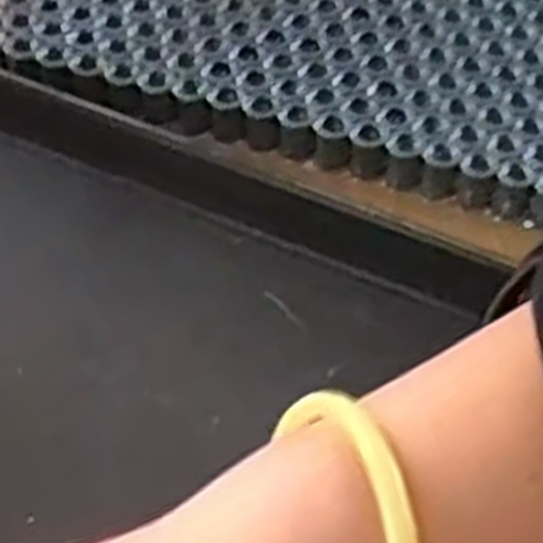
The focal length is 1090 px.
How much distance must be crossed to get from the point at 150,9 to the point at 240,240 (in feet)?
0.365

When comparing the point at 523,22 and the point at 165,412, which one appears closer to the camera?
the point at 165,412

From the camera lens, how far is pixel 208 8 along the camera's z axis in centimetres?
45.4

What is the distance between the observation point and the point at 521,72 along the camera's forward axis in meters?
0.436

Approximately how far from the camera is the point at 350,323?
0.394 metres

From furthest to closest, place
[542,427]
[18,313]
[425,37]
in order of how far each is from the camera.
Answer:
[425,37], [18,313], [542,427]

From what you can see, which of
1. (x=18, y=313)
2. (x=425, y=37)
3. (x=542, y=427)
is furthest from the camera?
(x=425, y=37)

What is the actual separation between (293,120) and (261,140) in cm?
1.6

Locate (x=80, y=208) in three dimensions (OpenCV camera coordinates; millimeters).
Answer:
(-73, -24, 421)

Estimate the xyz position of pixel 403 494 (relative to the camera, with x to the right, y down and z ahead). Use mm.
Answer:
(27, 46, 222)

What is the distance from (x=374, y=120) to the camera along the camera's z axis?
1.376 ft

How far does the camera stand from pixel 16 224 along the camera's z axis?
41.9 cm

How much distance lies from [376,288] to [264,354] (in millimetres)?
49

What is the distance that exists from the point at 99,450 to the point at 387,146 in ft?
0.512

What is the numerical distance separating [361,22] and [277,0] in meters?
0.037

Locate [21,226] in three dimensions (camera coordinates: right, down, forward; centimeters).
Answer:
(-9.5, -1.7, 41.9)

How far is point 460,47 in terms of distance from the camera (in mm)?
441

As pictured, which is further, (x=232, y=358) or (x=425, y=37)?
(x=425, y=37)

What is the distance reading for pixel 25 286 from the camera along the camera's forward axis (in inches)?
15.80

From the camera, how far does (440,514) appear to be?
0.221 metres

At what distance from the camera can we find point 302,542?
0.718 ft

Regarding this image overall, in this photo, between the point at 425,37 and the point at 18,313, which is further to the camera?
the point at 425,37

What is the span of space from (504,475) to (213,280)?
19.4cm
